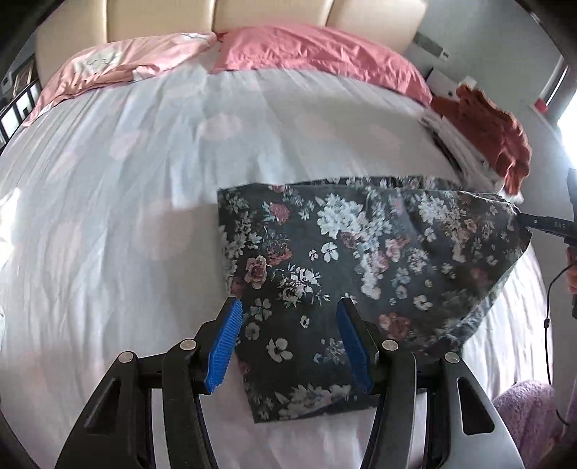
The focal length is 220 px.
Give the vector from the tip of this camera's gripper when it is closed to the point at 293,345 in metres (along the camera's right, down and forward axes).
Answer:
(0.004, 0.038, 0.025)

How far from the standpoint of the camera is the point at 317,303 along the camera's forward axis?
17.1 cm

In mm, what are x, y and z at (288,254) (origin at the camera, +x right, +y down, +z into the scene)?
(0, 5, 184)

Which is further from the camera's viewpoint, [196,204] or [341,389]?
[196,204]

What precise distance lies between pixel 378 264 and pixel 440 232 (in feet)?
0.392

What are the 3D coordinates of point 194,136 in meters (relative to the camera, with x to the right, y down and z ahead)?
(-0.133, -0.159, 0.268)

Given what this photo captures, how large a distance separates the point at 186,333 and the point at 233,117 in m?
0.309

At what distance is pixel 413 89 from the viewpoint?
51.6cm

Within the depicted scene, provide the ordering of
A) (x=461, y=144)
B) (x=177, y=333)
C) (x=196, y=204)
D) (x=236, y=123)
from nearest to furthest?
(x=177, y=333) < (x=196, y=204) < (x=236, y=123) < (x=461, y=144)

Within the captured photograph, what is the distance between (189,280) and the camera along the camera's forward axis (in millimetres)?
185

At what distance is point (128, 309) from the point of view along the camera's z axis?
0.161m

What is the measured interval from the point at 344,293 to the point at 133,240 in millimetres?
214

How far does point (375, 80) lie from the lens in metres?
0.501

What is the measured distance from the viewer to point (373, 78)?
1.639 feet

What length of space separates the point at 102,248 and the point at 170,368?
20.3cm

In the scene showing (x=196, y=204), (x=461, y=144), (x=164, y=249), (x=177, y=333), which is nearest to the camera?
(x=177, y=333)

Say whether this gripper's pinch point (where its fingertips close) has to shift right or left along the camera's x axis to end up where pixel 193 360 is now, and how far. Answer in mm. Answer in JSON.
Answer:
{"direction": "left", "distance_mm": 35}

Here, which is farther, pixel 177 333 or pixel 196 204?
pixel 196 204

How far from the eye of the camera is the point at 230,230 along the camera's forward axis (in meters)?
0.194

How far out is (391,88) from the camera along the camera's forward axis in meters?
0.517

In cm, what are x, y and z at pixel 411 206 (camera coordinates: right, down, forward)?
(15.7, -5.3, 24.9)

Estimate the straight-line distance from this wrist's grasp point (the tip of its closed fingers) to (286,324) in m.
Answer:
0.039

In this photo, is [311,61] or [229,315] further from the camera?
[311,61]

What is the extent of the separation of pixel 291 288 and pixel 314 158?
0.634 feet

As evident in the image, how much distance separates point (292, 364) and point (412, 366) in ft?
0.350

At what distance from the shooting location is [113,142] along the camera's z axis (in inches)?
9.55

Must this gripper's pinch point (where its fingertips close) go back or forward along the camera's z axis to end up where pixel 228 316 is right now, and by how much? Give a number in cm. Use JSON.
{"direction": "back", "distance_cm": 3.4}
